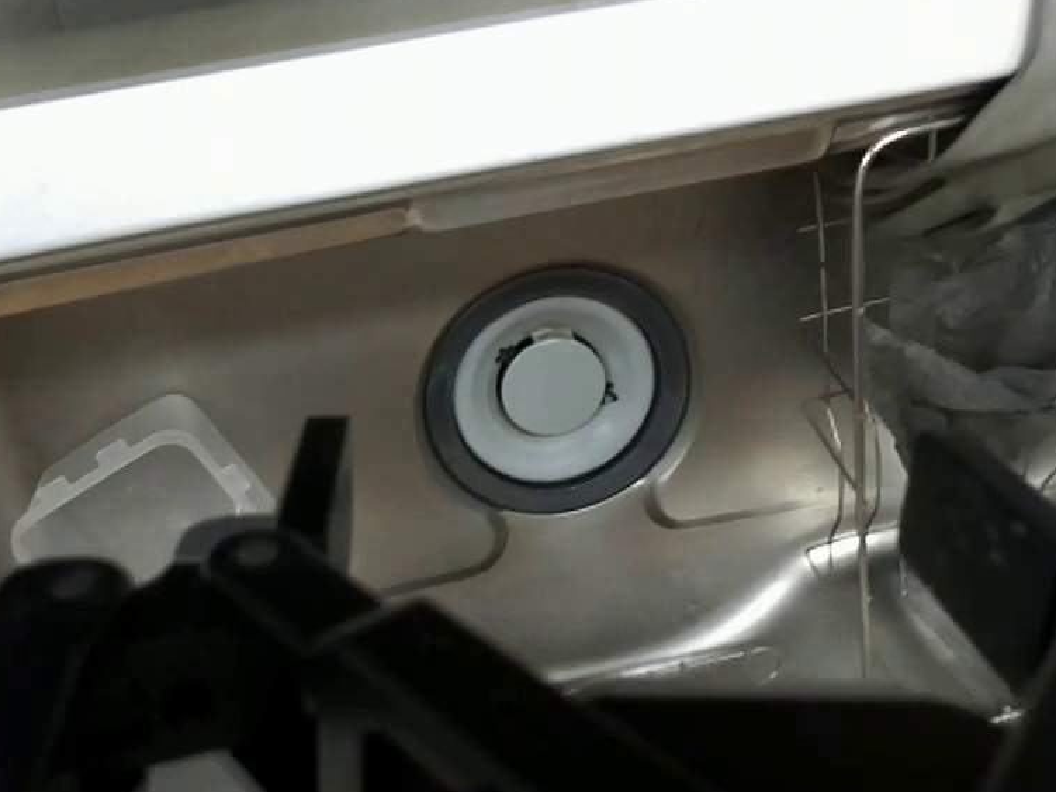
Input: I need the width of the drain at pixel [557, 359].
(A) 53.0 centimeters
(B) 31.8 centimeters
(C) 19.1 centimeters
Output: C
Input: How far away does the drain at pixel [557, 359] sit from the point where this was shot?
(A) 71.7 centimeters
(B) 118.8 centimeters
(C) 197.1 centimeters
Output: A
